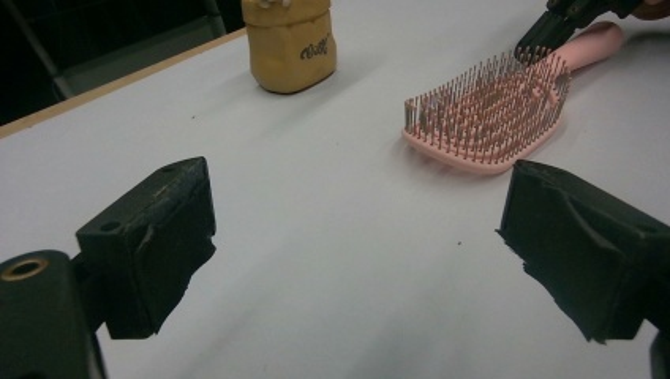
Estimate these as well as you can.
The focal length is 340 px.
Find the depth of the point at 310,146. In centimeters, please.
25.0

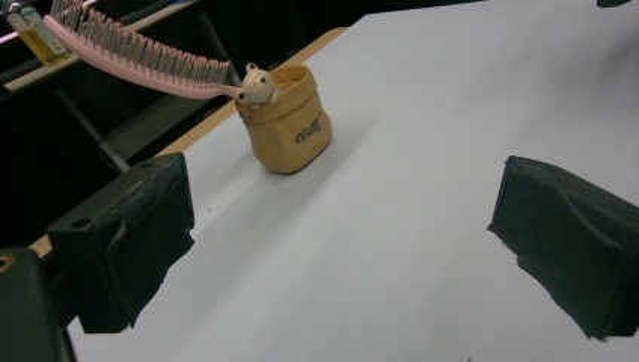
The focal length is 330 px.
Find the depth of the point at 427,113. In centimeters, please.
32.6

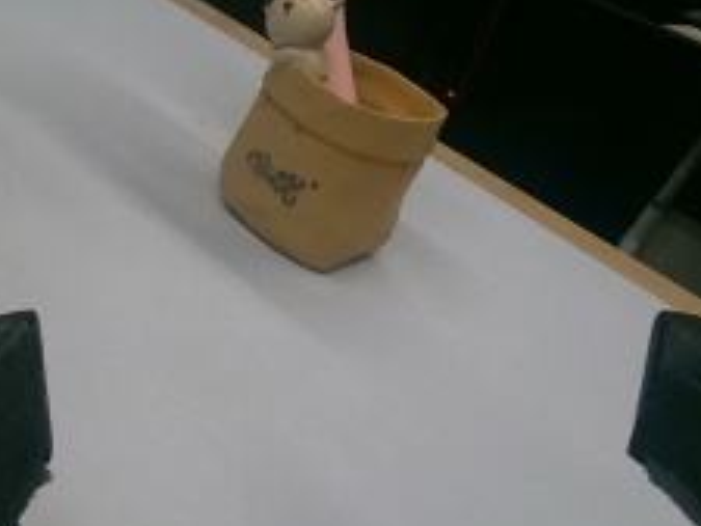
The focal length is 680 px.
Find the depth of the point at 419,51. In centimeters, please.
194.0

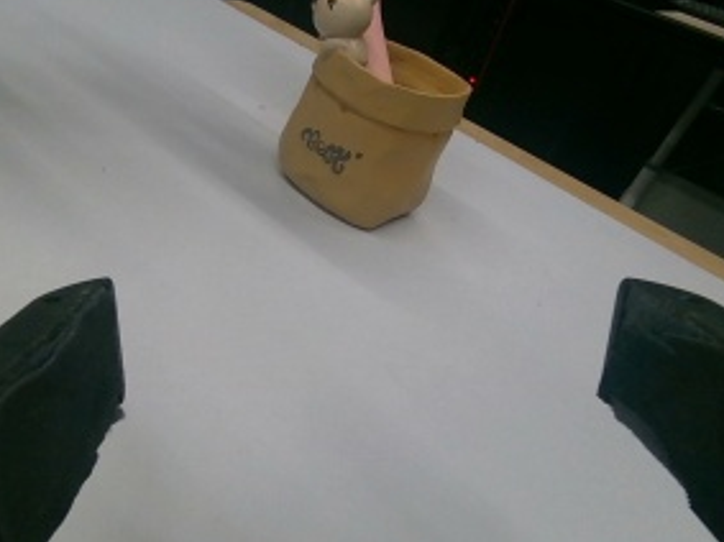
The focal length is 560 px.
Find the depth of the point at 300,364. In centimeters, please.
20.4

